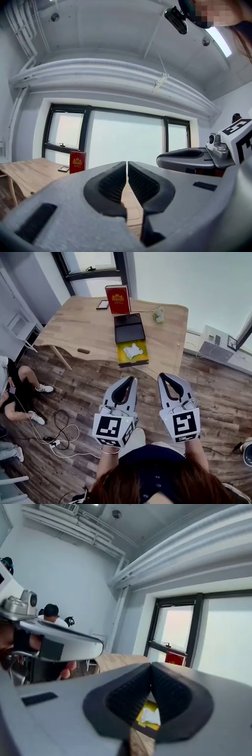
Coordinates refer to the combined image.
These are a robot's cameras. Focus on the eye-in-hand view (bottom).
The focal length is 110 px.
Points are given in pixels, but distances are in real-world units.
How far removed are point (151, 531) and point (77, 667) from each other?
3.52m

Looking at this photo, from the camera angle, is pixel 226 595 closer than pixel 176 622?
Yes

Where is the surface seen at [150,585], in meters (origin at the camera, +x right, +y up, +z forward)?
(0.444, 0.846, 1.849)

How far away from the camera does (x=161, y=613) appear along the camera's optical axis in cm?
192.9

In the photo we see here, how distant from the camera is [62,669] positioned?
15.4 centimetres

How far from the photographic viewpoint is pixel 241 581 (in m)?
0.54

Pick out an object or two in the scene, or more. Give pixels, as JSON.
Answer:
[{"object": "yellow box", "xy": [149, 716]}]

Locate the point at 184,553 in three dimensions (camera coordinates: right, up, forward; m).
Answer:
(0.569, 0.772, 0.789)

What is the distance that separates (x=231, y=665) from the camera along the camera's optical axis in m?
0.78

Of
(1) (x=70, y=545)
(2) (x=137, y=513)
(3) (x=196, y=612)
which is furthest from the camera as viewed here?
(1) (x=70, y=545)

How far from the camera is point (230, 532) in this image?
333 millimetres

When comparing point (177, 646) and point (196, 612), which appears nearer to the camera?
point (196, 612)

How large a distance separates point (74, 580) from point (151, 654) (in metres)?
2.40

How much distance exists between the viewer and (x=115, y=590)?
9.066 feet

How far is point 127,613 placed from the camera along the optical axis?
8.136 ft

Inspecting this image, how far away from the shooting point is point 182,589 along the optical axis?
3.984 ft

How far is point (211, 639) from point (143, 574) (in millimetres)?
1359

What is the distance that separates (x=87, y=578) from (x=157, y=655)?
2.38m
